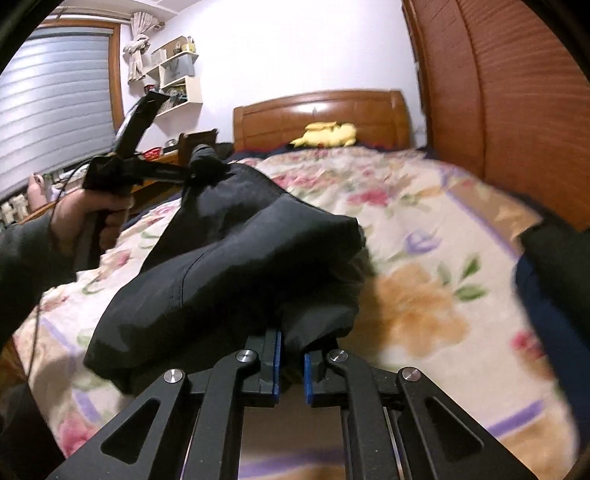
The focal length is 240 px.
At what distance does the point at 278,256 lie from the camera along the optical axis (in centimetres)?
11.0

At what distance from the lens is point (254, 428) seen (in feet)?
0.377

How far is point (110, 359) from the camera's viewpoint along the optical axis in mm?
115

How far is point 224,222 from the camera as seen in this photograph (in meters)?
0.187

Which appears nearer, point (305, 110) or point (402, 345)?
point (402, 345)

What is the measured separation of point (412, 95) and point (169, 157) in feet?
6.296

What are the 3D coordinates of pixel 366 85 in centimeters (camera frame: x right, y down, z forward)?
(54.9, -117.7, 146.6)

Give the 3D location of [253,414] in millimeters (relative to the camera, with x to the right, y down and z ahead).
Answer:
(-27, 115, 125)

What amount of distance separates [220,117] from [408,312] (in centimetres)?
211.7

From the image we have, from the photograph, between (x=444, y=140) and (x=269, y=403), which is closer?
(x=269, y=403)

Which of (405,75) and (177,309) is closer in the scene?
(177,309)

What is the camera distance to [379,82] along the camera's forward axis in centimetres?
143.3

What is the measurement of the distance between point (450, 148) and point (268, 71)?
4.850 feet

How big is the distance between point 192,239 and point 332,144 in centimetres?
136.8

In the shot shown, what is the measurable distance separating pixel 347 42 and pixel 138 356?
2085mm

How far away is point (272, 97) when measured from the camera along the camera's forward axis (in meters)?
1.662

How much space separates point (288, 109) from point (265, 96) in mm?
264

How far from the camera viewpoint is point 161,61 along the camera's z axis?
1.431 meters

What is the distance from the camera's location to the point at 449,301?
179 millimetres

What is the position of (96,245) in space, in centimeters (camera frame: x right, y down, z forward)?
(-21.0, 0.5, 18.5)

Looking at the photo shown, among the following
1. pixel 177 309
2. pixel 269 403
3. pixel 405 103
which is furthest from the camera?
pixel 405 103

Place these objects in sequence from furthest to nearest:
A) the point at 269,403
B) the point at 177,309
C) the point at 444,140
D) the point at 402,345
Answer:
the point at 444,140 → the point at 402,345 → the point at 177,309 → the point at 269,403

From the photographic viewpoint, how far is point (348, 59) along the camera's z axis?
140.5 cm
